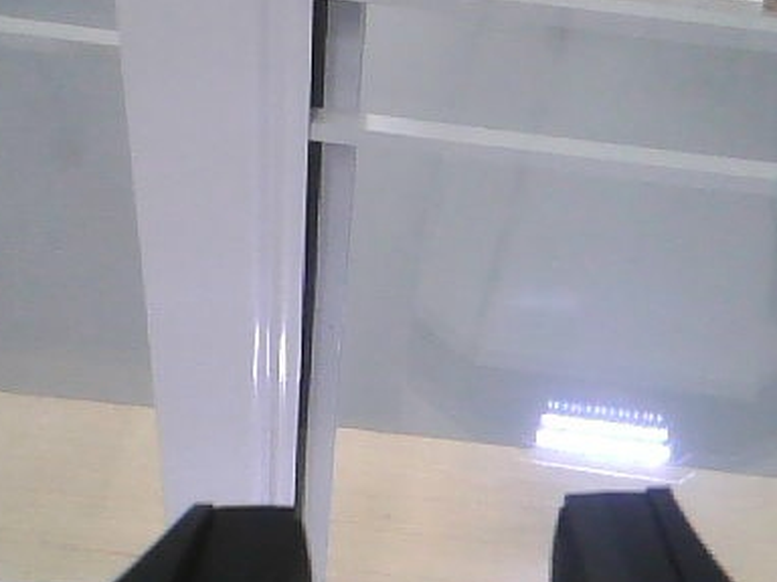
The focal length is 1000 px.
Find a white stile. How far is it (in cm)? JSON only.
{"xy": [213, 168], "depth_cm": 44.4}
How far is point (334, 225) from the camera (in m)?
0.482
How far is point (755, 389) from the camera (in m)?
0.536
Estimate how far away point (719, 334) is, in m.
0.511
